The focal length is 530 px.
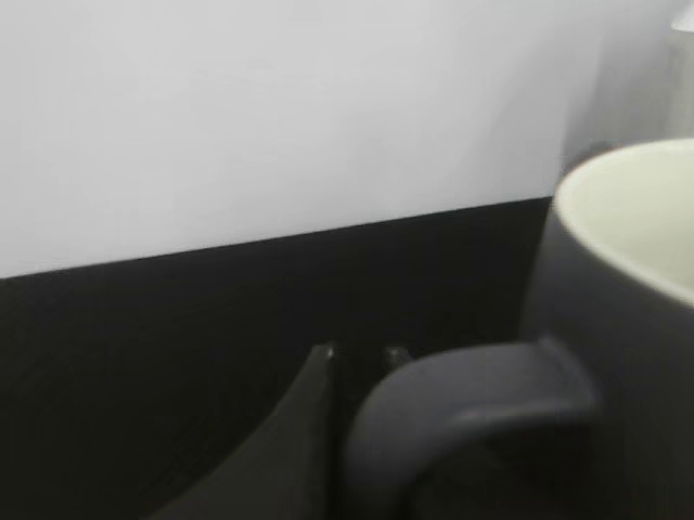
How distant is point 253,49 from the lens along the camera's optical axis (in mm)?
361

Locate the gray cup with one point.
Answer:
(624, 282)

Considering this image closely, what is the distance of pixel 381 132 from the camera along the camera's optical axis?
1.352 ft

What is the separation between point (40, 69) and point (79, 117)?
0.035 metres

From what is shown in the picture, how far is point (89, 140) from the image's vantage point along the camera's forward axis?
368 mm

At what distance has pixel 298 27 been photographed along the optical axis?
14.20 inches

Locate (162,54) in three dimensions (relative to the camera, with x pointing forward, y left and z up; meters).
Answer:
(0.351, 0.121, 0.123)

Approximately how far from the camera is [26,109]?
350mm

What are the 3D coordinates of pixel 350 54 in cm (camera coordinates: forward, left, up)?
(37.8, -0.2, 13.2)

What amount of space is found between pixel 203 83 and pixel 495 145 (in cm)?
23.4

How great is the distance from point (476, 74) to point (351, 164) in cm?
11.6

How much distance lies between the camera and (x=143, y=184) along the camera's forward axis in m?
0.391

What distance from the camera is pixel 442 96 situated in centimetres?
40.9

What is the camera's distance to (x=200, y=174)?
1.301 feet

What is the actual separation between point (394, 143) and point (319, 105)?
6.8 cm
